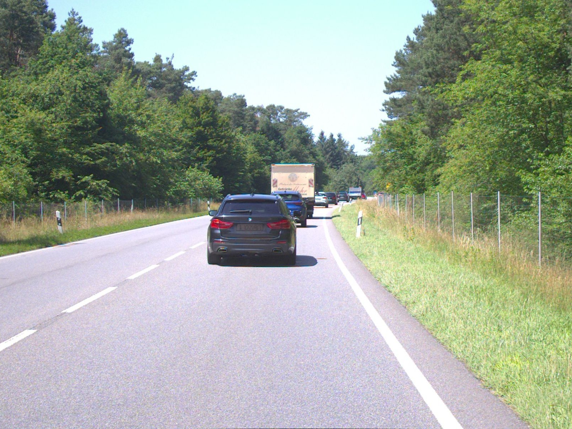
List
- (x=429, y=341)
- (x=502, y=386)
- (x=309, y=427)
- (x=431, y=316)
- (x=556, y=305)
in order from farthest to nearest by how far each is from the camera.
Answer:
(x=556, y=305) → (x=431, y=316) → (x=429, y=341) → (x=502, y=386) → (x=309, y=427)

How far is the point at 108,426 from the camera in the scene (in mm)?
8025

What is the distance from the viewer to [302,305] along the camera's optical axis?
16.5 meters

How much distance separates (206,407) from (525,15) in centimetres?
3440

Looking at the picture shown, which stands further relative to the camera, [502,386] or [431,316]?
[431,316]

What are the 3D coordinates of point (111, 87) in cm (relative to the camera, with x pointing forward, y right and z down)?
(7969, -1131, -817)

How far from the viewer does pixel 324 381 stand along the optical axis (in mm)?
9892

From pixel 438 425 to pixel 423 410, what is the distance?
22.1 inches

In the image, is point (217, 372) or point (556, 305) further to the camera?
point (556, 305)

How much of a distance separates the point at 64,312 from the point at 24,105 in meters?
55.4

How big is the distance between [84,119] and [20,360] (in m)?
67.3

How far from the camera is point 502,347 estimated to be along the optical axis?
35.6 ft

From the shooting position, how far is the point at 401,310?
51.8ft

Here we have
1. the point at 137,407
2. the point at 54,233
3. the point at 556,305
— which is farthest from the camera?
the point at 54,233

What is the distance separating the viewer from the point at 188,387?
31.5 ft

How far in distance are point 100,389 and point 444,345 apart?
413cm

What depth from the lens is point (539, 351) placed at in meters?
10.7

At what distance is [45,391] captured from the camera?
931cm

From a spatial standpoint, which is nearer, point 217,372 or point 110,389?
point 110,389

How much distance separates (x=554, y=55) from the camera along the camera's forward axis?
44.0 meters

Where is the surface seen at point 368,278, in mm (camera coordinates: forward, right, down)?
(21574, 1452, 1116)

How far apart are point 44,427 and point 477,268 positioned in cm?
1667

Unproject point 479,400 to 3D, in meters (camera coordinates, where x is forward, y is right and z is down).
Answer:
(8.98, 1.42, 1.36)
